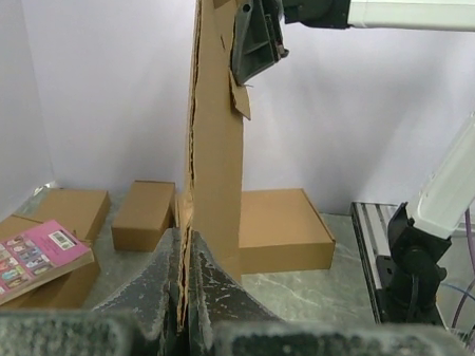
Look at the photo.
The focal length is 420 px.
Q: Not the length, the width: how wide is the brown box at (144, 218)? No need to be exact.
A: Roughly 10 cm.
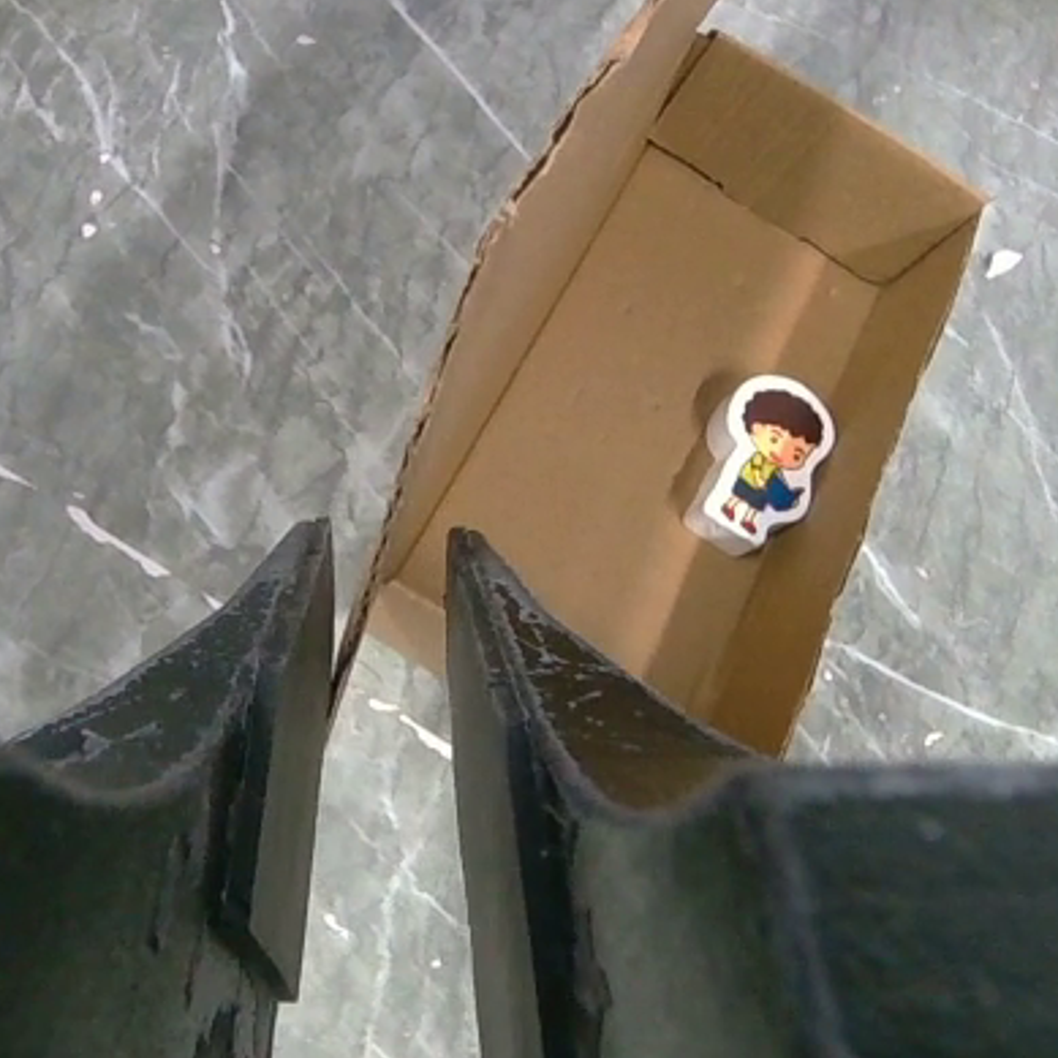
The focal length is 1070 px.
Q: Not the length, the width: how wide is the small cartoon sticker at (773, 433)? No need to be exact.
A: Roughly 3 cm.
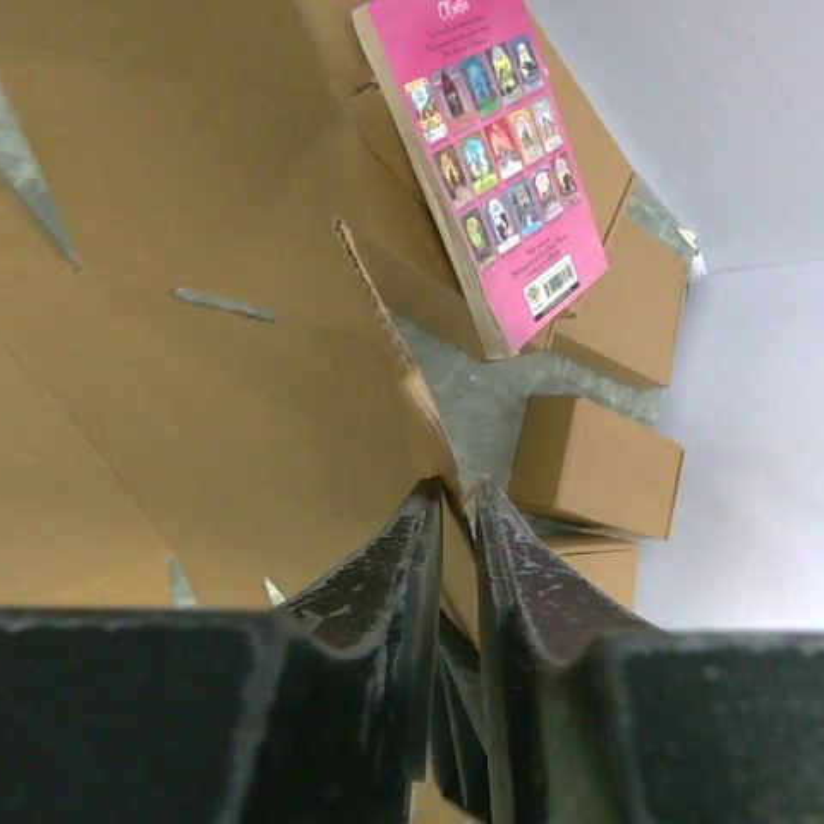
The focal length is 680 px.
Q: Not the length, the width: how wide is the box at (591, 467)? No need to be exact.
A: Roughly 10 cm.
